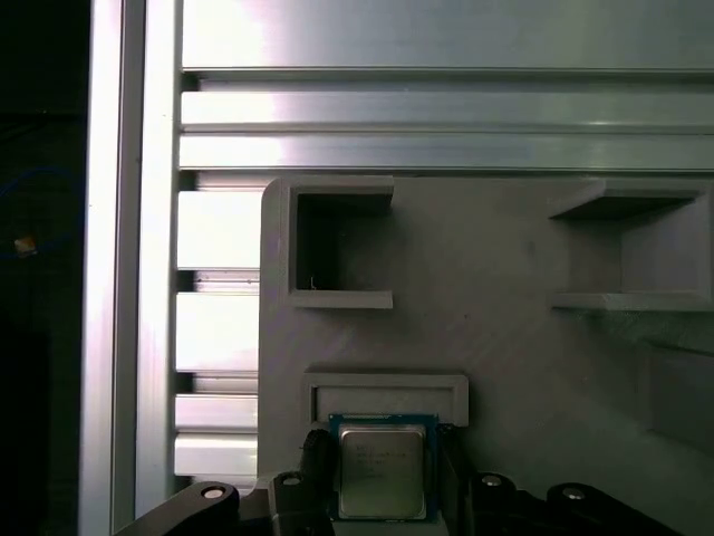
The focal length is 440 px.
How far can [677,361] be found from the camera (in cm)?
14.6

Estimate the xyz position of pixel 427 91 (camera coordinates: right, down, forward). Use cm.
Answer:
(2.8, -7.3, 17.7)

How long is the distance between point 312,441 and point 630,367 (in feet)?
0.394

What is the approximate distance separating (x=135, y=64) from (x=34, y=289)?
1.104 metres

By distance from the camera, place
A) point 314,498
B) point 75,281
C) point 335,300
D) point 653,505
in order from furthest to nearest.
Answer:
1. point 75,281
2. point 653,505
3. point 335,300
4. point 314,498

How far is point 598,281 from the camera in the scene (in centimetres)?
16.4

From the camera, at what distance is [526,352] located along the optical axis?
164mm

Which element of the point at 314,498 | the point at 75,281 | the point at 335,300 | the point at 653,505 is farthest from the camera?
the point at 75,281

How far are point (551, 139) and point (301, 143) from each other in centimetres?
9.9

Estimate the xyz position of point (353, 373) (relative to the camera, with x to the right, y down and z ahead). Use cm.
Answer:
(-0.2, 3.7, 16.4)

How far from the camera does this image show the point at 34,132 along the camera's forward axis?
1.053m

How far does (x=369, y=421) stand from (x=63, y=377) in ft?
3.736

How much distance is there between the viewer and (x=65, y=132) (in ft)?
3.470

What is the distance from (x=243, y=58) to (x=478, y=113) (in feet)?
0.316

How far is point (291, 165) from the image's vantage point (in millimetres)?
175

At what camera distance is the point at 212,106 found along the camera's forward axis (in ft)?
0.577

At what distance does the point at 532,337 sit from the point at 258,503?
112mm

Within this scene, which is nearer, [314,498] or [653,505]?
[314,498]

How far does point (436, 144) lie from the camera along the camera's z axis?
0.174 meters

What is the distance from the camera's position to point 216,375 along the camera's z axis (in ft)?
0.572

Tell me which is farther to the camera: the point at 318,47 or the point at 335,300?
the point at 318,47

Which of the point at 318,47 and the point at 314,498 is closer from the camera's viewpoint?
the point at 314,498

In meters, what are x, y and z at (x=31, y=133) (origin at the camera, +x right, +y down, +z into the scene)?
(-0.789, -0.339, 1.056)
